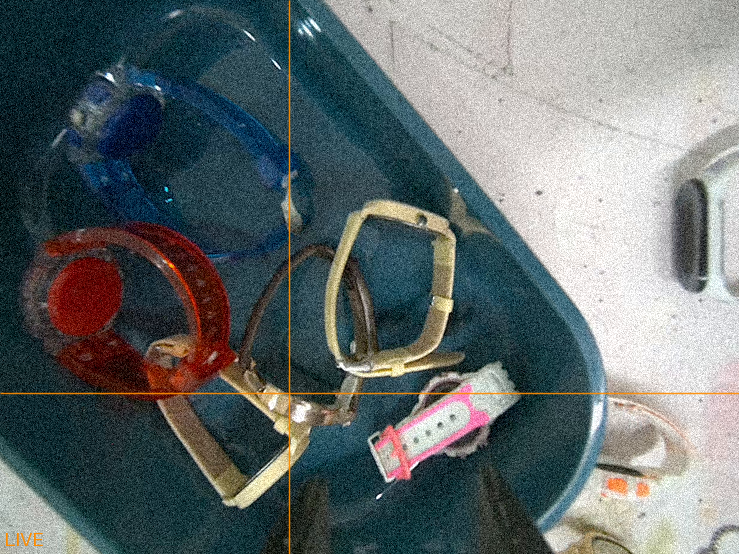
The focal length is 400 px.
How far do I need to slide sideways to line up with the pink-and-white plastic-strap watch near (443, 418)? Right by 0.015 m
